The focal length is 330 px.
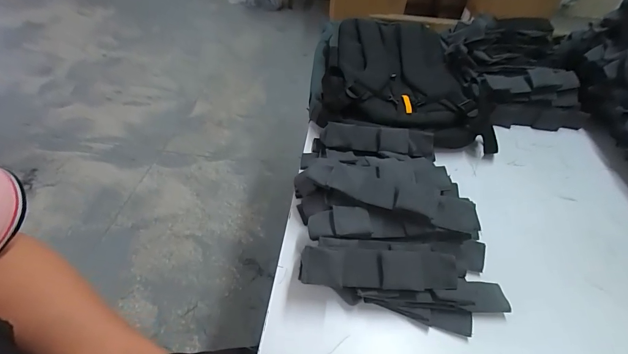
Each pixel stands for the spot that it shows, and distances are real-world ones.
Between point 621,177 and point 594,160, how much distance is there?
0.052 meters

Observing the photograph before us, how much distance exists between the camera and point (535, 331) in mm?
438

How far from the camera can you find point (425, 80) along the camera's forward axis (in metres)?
0.752

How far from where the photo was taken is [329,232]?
0.446 meters

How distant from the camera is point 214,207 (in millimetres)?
1575

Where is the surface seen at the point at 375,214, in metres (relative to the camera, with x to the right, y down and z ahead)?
(0.084, 0.051, 0.460)

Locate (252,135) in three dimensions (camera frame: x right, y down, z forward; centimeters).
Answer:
(-37.6, -25.6, 199.6)

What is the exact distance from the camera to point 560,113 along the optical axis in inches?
28.58

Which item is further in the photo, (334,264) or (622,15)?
(622,15)

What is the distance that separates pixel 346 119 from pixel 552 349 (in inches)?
17.46

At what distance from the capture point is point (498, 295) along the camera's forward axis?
447 mm

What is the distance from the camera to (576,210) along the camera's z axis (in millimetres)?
594

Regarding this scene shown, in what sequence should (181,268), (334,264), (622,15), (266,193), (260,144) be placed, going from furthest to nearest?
(260,144), (266,193), (181,268), (622,15), (334,264)

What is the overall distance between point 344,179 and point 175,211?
4.219 feet

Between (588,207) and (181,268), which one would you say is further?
(181,268)

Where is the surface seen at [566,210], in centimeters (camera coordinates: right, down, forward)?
(43.3, 5.8, 59.2)

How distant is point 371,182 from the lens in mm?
475

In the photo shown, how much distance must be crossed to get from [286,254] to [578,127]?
2.403 feet

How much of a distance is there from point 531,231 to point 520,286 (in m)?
0.113

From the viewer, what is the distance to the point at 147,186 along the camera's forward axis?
1666mm

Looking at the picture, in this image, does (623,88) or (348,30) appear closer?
(623,88)

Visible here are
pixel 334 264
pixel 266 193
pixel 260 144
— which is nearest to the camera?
pixel 334 264

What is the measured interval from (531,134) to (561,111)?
0.074 metres
